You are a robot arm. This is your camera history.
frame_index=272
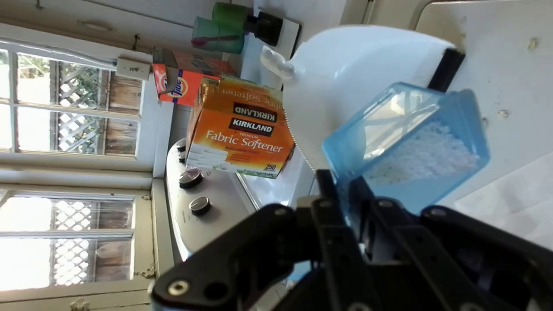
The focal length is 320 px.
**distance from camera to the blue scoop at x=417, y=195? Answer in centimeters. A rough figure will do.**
17 cm or so.

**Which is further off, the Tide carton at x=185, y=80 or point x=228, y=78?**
The Tide carton at x=185, y=80.

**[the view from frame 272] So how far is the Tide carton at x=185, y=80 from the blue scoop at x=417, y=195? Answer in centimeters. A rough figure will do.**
My estimate is 78 cm.

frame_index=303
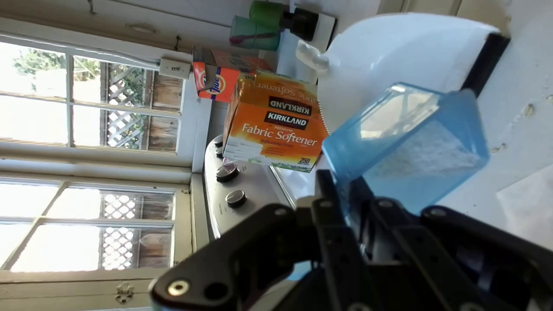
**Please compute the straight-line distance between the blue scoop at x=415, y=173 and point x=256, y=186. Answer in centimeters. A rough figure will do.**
68 cm or so.

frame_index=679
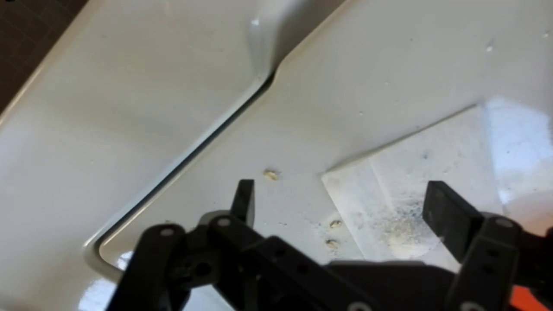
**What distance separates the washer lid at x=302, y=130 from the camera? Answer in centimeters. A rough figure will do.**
18 cm, roughly.

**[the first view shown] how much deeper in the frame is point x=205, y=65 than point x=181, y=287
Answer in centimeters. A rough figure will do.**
Looks like 84 cm.

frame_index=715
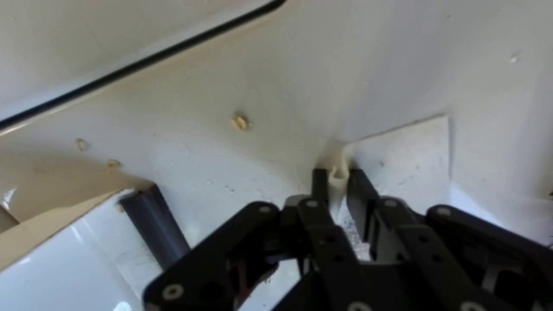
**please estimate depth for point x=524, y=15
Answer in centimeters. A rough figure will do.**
14 cm or so.

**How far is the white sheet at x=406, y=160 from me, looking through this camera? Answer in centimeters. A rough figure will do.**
Its depth is about 17 cm.

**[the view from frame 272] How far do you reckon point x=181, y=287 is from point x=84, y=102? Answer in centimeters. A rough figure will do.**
Around 178 cm, point to point.

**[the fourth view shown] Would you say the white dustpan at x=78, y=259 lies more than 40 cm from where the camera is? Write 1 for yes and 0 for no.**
0

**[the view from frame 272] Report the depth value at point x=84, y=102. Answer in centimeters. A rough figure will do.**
It's roughly 157 cm from the lens.

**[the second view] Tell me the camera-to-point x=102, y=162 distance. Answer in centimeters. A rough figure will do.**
Approximately 142 cm.

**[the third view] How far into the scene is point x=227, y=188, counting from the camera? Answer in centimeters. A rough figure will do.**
Roughly 20 cm from the viewpoint.

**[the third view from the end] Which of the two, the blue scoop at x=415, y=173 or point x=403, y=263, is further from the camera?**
The farther one is the blue scoop at x=415, y=173.

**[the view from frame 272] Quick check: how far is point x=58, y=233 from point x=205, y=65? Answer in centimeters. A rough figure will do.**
Roughly 77 cm.

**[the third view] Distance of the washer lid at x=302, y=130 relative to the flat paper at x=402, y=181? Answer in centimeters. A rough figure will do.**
That's roughly 7 cm.

